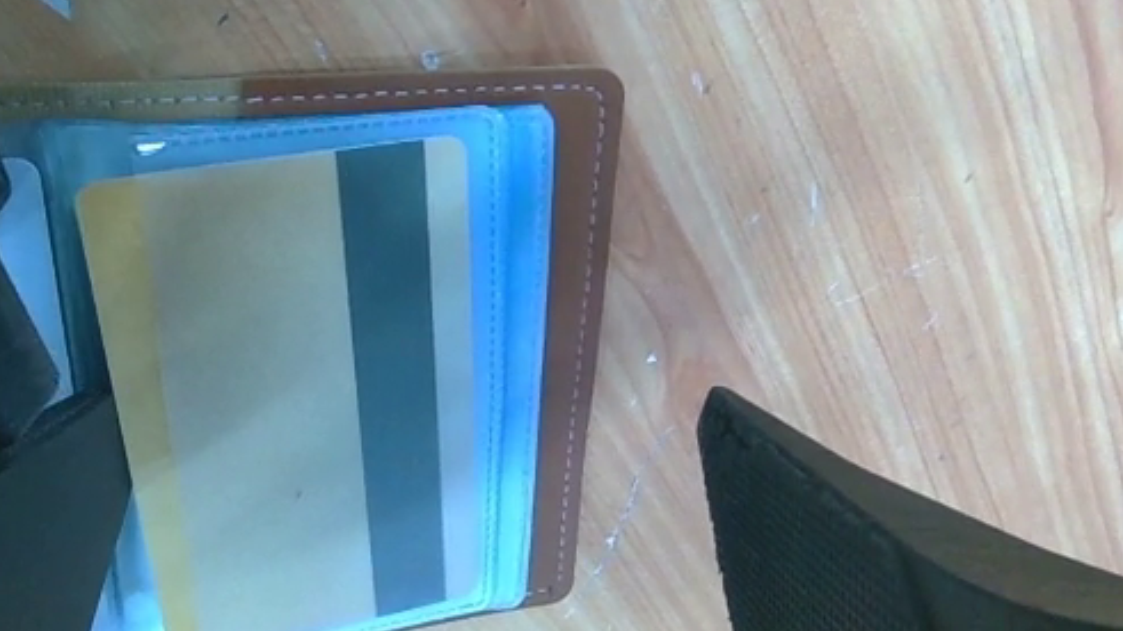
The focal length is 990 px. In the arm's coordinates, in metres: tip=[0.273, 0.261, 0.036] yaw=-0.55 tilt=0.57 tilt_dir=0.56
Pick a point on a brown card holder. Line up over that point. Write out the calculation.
Brown card holder: at (579, 94)
Where the gripper would land: (399, 392)
Gap right in the picture ≈ 0.031 m
Gap up in the picture ≈ 0.043 m
Picture right, in the arm's axes = (cos(yaw), sin(yaw)) = (cos(-0.55), sin(-0.55)) = (0.853, -0.523)
Picture up, in the arm's axes = (-sin(yaw), cos(yaw)) = (0.523, 0.853)
Move = gap right * picture right + gap up * picture up = 0.031 * (0.853, -0.523) + 0.043 * (0.523, 0.853) = (0.049, 0.020) m
New position = tip + move = (0.273, 0.261) + (0.049, 0.020) = (0.322, 0.281) m
Distance to move = sqrt(0.049^2 + 0.020^2) = 0.053 m
Already lined up (within 0.02 m)? 0.053 >= 0.02, so no
